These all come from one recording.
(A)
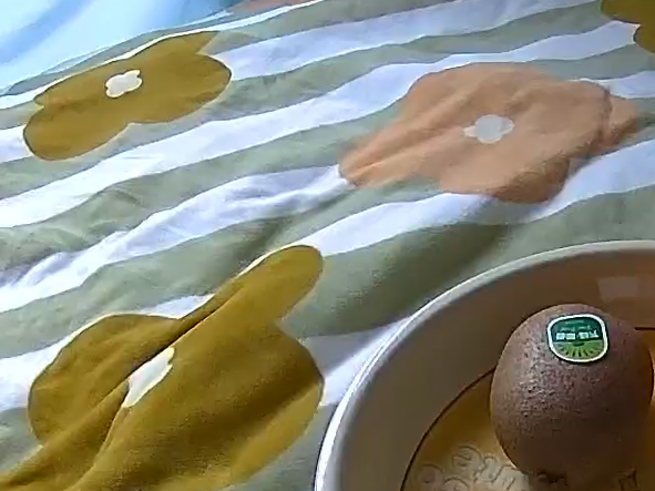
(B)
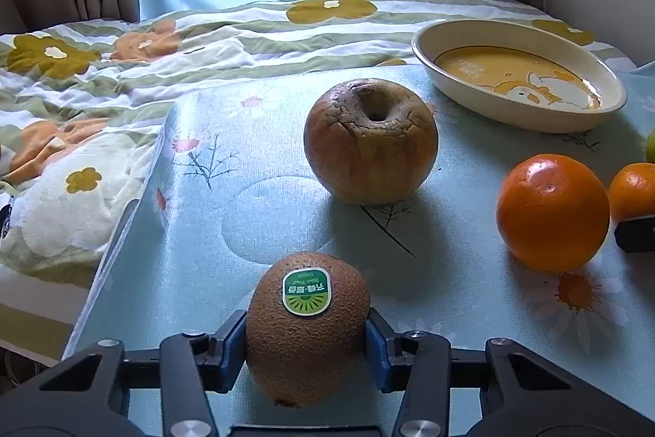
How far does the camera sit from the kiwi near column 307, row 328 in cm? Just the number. 12.6
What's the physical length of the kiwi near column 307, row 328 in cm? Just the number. 6.0
